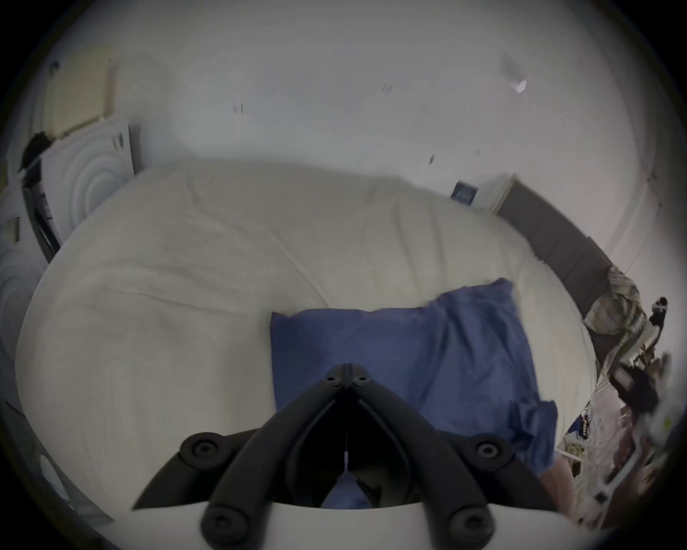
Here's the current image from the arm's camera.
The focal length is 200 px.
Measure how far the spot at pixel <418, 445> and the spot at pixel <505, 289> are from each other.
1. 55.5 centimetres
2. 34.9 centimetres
1
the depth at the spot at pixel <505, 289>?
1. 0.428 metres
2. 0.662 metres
1
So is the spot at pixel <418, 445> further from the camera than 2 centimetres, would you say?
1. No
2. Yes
2
